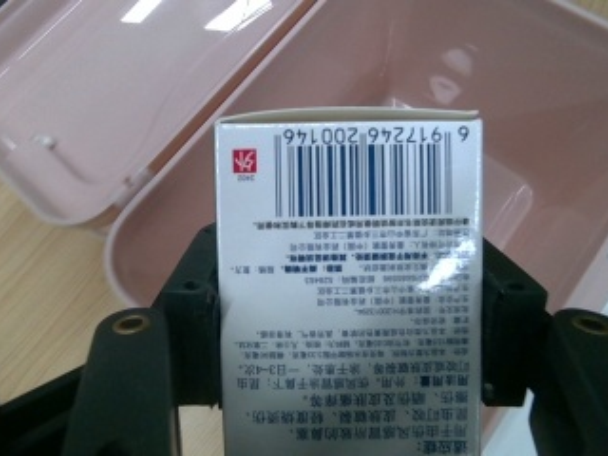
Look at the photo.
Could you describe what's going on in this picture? A black gripper is holding a small white carton covered in upside-down Chinese print, with a barcode near its top edge. Behind it is an open pale pink plastic container, with another pink plastic piece beside it. Part of a light wood-coloured surface shows at the left.
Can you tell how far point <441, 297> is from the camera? That's 8.1 centimetres.
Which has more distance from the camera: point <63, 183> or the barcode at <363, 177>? Point <63, 183> is farther.
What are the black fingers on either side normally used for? Gripping and holding objects
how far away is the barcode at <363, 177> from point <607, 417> About 5.1 centimetres apart.
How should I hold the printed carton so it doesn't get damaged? Grip its sides gently, without crushing it
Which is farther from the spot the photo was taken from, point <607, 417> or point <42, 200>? Probably point <42, 200>.
